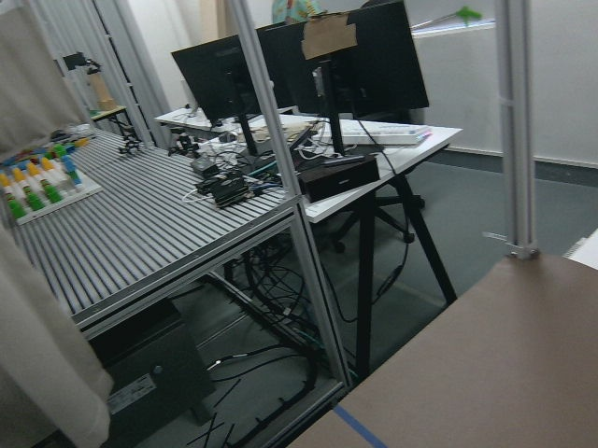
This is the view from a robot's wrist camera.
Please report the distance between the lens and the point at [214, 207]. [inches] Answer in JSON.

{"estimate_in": 45.6}

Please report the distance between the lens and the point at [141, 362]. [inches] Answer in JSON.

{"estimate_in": 43.4}

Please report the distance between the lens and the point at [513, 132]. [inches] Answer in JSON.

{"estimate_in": 25.4}

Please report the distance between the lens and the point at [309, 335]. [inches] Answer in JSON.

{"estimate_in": 68.0}

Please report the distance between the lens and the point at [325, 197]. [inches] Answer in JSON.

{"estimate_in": 50.9}

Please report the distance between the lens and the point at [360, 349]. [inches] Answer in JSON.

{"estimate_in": 59.4}

